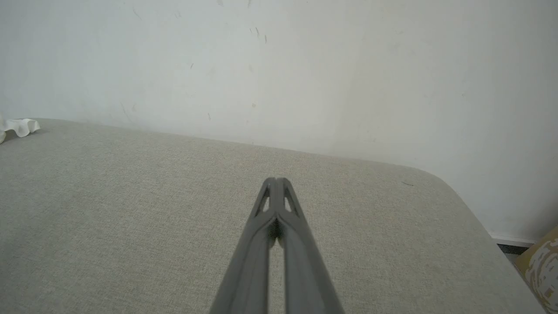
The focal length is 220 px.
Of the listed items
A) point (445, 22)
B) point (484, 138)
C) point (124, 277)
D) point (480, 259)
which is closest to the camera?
point (124, 277)

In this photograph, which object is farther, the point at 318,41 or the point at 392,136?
the point at 392,136

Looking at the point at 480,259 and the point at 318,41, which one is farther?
the point at 318,41

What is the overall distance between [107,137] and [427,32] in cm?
66.5

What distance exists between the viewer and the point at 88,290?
0.191 m

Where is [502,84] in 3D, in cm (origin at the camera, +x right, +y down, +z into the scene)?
(46.3, -14.9, 41.6)

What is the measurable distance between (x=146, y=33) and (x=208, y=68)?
156mm

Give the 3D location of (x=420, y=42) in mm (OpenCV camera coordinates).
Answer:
(276, -221, 403)

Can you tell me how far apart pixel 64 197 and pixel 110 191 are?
5.5 cm

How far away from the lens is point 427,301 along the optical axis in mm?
214

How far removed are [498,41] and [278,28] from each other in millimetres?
418

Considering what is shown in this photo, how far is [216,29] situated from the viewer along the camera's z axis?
451 millimetres

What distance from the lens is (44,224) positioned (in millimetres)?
238

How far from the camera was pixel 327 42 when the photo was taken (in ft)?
1.410

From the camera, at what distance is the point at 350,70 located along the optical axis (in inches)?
17.83

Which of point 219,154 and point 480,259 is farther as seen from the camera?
point 219,154

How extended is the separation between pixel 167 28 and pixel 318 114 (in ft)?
1.285

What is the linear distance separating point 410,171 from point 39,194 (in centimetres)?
61.7

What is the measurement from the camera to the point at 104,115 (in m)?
0.633

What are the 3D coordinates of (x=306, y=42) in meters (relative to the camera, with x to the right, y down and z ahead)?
(0.059, -0.235, 0.437)

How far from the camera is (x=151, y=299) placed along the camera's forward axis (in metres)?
0.190

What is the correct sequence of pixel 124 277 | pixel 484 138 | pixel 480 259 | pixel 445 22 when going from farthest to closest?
pixel 484 138 → pixel 445 22 → pixel 480 259 → pixel 124 277

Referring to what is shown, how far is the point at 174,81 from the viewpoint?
535 mm
